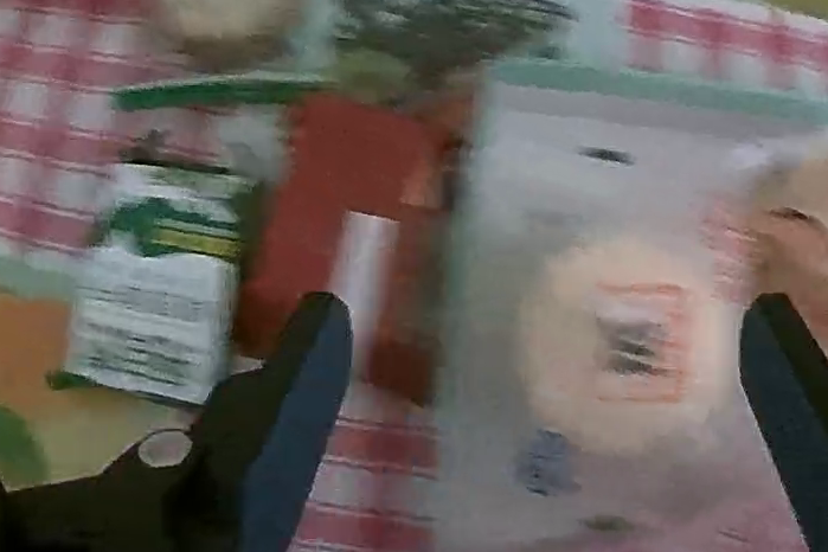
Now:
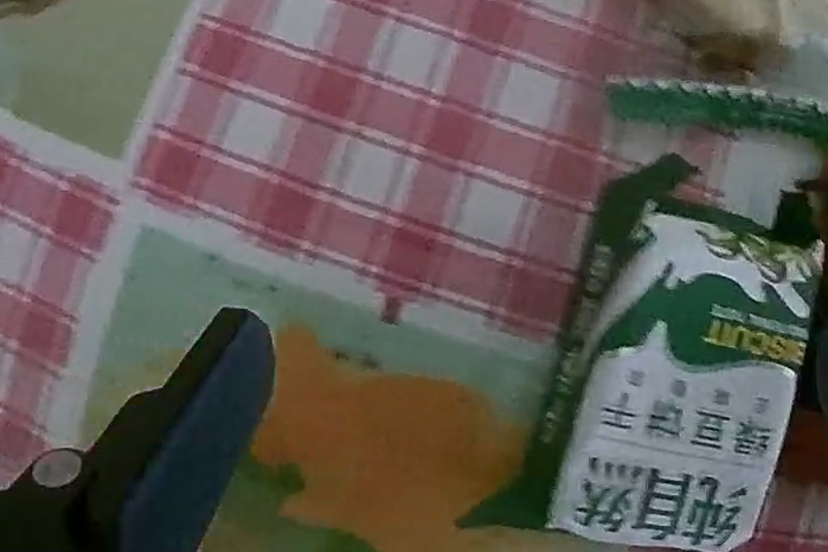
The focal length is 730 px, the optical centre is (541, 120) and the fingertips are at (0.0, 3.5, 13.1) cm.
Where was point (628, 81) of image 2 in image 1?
[127, 86]
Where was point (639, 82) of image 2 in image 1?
[133, 87]
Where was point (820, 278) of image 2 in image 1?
[253, 195]
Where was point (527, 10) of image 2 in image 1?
[93, 57]
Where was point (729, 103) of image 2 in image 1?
[193, 90]
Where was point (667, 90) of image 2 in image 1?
[148, 89]
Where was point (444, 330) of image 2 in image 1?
[48, 266]
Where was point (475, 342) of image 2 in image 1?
[63, 271]
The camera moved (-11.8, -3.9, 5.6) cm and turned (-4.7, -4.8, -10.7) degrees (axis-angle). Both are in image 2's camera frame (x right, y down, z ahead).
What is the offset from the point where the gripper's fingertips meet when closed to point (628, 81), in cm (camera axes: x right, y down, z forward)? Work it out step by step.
Same point in image 1: (127, 86)
Lens distortion: too large to triangulate
Depth: about 14.3 cm
Right of the camera = (x - centre x) * depth / focal length = (628 - 541) * 14.3 / 730 = 1.7 cm
Down from the camera = (y - centre y) * depth / focal length = (81 - 120) * 14.3 / 730 = -0.8 cm
From the fingertips = (right, down, depth) - fingertips = (1.7, -0.8, 14.3) - (0.0, 3.5, 13.1) = (1.7, -4.3, 1.2) cm
Between the fingers? no
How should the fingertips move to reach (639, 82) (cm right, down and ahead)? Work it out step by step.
Same point in image 1: (133, 87)
Lens distortion: too large to triangulate
Depth: about 14.4 cm
Right of the camera = (x - centre x) * depth / focal length = (639 - 541) * 14.4 / 730 = 1.9 cm
Down from the camera = (y - centre y) * depth / focal length = (82 - 120) * 14.4 / 730 = -0.7 cm
From the fingertips = (right, down, depth) - fingertips = (1.9, -0.7, 14.4) - (0.0, 3.5, 13.1) = (1.9, -4.2, 1.3) cm
Between the fingers? no
